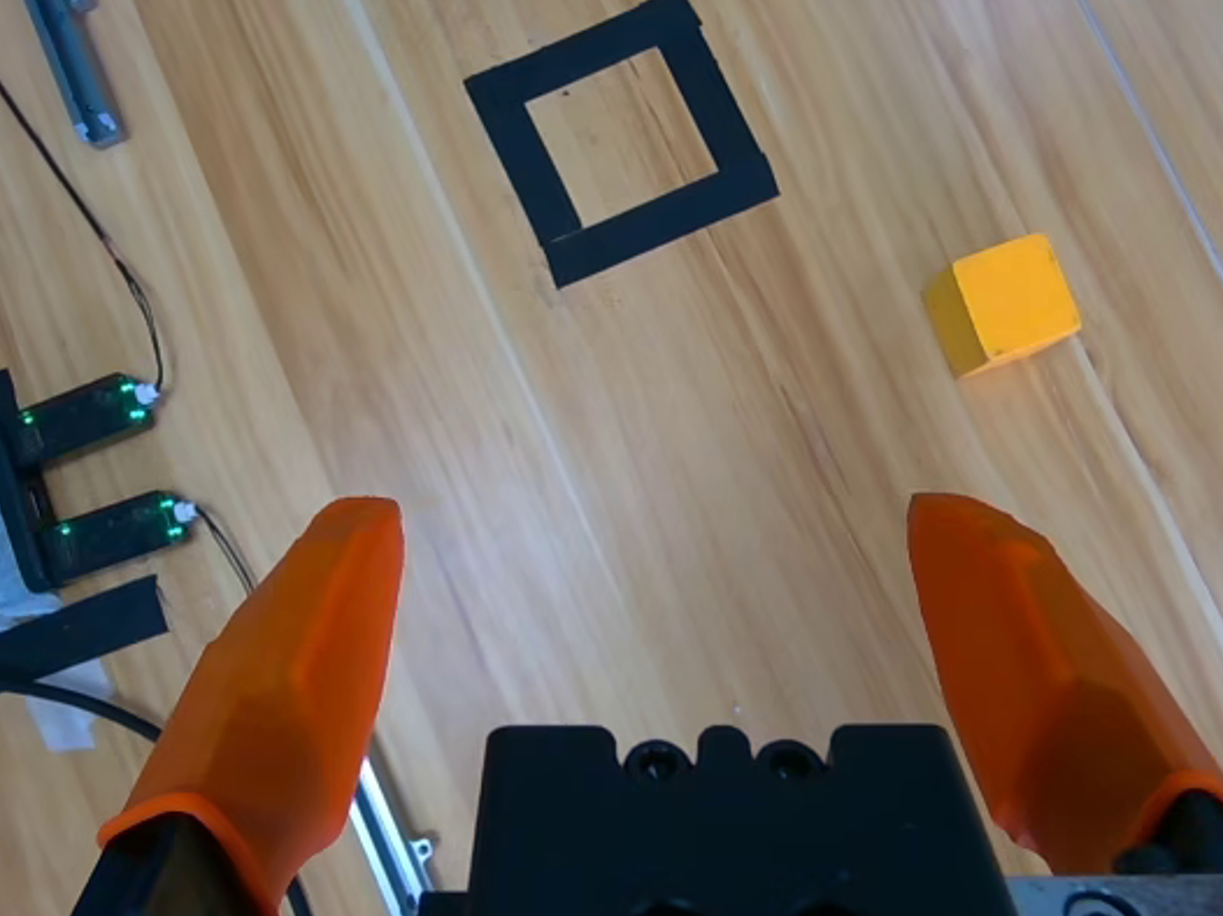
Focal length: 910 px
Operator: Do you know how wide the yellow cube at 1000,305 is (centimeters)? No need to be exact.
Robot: 5cm
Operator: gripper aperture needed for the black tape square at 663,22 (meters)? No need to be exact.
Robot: 0.10m
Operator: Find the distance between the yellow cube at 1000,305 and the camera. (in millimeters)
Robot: 341mm
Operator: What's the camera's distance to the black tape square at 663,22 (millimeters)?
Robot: 393mm
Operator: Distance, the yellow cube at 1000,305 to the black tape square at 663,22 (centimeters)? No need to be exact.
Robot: 19cm
